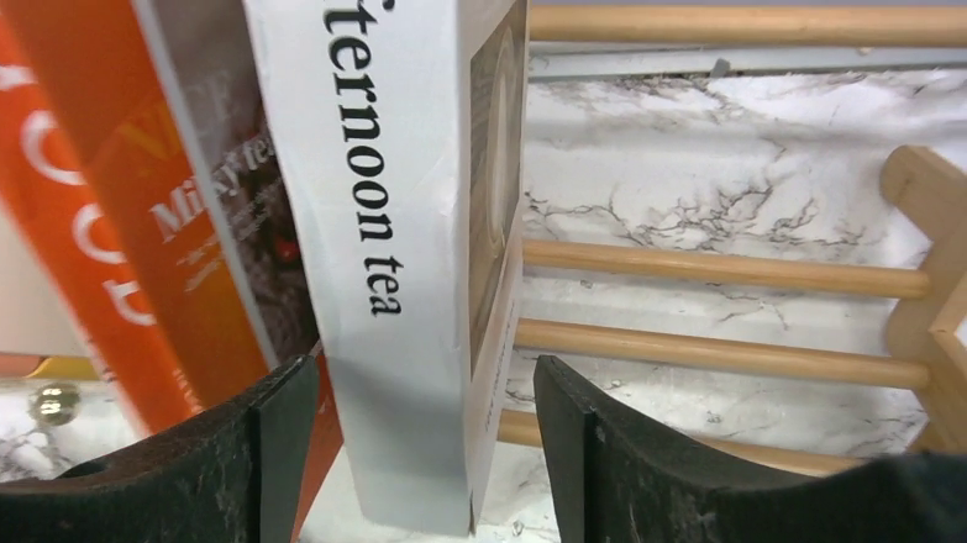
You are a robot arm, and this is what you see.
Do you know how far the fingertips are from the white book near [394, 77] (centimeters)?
7.7
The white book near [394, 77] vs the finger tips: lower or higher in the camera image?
higher
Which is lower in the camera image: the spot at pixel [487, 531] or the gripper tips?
the spot at pixel [487, 531]
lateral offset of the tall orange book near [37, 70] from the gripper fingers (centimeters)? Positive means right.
-6.6
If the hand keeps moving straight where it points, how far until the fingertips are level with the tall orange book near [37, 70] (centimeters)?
1.2
